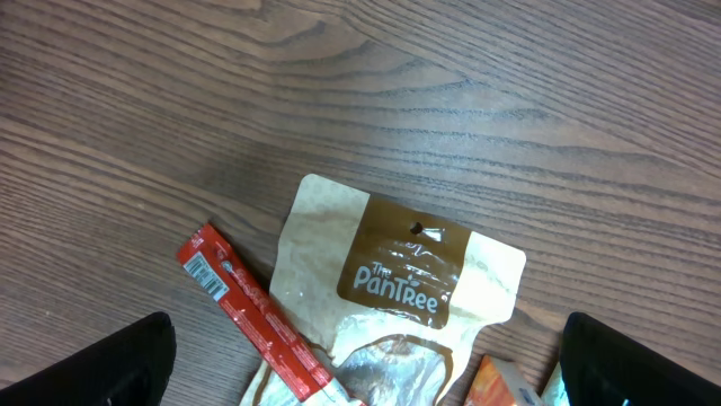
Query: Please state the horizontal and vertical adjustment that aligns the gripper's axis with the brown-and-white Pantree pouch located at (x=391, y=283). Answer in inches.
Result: Right: 0.7 inches, then down: 2.7 inches
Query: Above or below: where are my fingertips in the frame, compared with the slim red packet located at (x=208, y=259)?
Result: Below
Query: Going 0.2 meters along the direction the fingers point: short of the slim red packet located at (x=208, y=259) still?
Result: No
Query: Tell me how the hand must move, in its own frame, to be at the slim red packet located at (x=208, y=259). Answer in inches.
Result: Left: 3.8 inches, then down: 2.4 inches, then forward: 4.8 inches
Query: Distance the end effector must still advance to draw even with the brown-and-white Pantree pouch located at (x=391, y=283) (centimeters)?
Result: Around 10.6 centimeters
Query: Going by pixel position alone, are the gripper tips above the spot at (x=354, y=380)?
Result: Yes
